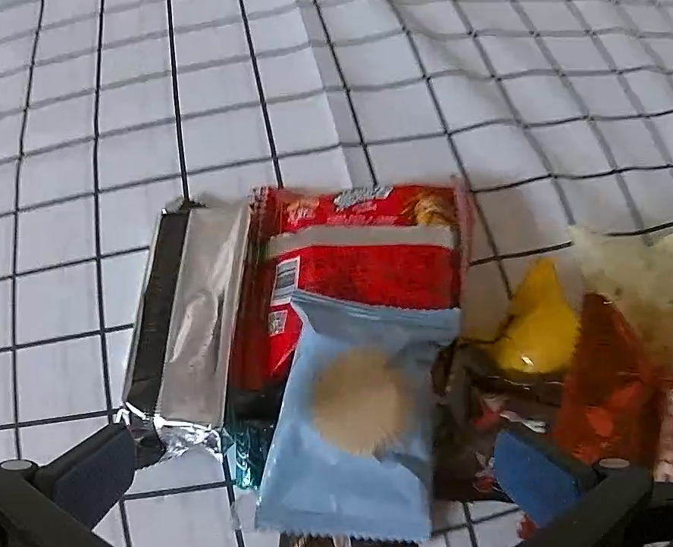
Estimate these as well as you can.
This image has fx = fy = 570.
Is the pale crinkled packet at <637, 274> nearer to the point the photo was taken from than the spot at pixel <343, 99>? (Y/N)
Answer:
Y
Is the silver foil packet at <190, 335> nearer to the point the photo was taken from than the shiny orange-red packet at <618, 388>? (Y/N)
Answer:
N
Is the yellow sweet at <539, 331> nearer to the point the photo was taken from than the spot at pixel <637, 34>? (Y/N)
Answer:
Y
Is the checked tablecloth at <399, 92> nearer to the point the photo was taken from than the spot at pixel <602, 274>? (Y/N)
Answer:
N
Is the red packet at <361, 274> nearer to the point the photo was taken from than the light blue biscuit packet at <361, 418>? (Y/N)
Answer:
N
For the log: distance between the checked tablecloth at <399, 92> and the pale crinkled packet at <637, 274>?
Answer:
~166 mm
